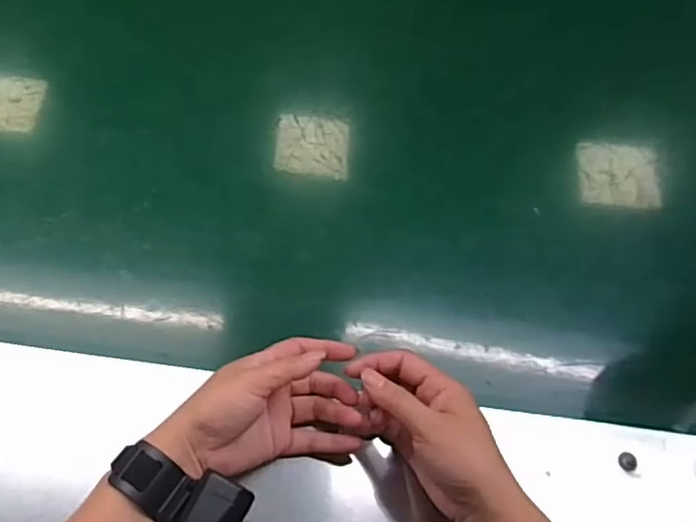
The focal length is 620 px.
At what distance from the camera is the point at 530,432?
51.1 cm

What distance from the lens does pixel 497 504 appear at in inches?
15.92

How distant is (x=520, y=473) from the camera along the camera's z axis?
501 millimetres

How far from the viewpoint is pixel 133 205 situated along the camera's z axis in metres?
0.58

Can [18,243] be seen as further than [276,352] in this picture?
Yes

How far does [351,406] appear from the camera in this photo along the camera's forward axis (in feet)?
1.48

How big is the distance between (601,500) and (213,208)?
400 millimetres

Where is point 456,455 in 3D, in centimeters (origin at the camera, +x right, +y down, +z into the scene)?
(6.6, 12.6, 41.2)

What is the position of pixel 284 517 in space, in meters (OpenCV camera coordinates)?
(-0.047, 0.186, 0.437)

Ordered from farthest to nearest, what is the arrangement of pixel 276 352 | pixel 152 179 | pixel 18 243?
1. pixel 152 179
2. pixel 18 243
3. pixel 276 352

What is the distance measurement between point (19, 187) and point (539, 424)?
20.05 inches

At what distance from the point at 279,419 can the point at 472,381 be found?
0.18m

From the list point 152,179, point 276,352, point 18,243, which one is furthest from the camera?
point 152,179

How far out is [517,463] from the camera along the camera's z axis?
50.3 cm

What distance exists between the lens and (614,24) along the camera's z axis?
1.06 meters

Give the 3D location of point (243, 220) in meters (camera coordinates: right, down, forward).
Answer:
(-0.102, -0.037, 0.584)

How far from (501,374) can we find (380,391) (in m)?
0.15

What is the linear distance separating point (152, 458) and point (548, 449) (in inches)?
11.81

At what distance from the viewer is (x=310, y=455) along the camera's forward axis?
1.509 feet

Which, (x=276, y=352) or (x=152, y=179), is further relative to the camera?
(x=152, y=179)

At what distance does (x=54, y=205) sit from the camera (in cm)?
56.2

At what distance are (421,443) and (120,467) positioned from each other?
199 millimetres
